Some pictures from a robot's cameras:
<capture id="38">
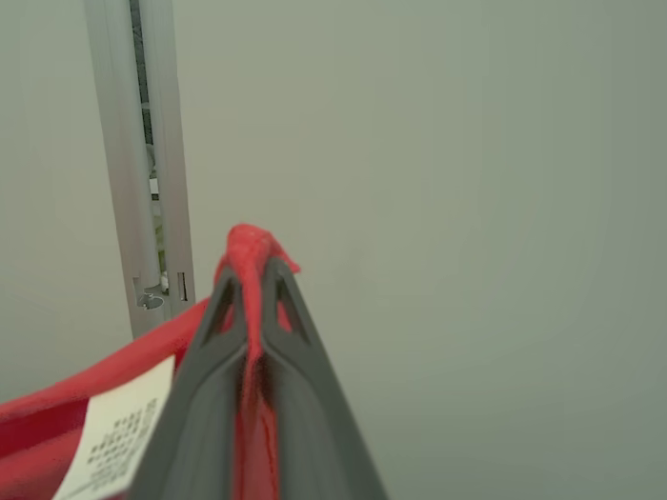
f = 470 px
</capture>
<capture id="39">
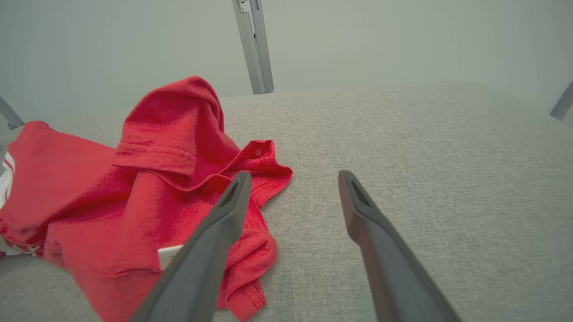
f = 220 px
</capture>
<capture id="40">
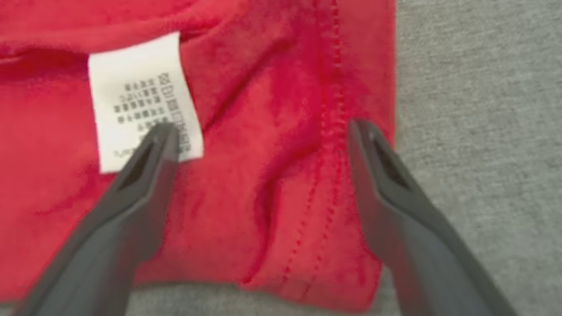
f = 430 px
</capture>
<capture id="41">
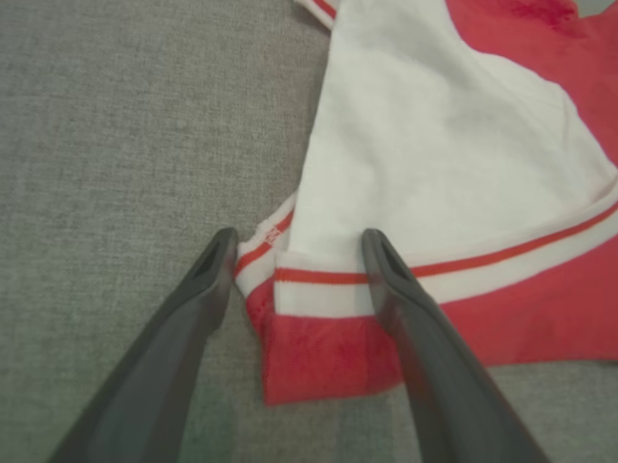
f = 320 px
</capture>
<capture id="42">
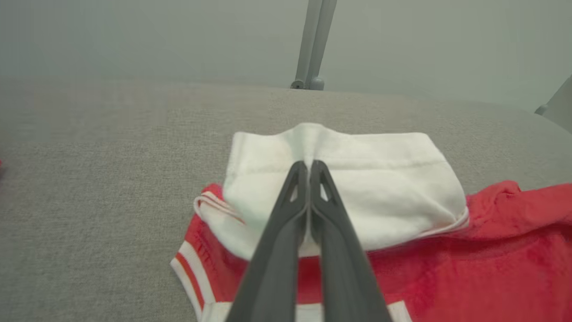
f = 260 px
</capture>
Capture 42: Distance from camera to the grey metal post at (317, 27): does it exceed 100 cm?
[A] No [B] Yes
[A] No

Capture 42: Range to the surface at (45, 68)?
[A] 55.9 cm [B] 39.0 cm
[A] 55.9 cm

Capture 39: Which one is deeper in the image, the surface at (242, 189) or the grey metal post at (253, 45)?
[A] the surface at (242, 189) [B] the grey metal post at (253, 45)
[B] the grey metal post at (253, 45)

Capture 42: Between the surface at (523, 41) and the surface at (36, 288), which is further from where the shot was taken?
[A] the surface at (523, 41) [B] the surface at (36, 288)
[A] the surface at (523, 41)

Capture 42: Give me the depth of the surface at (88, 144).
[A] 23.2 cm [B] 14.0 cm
[A] 23.2 cm

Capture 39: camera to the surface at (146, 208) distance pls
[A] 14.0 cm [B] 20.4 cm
[A] 14.0 cm

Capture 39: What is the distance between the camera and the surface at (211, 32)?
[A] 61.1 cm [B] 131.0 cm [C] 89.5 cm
[A] 61.1 cm

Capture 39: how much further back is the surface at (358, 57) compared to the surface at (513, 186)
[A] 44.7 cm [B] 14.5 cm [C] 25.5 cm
[A] 44.7 cm

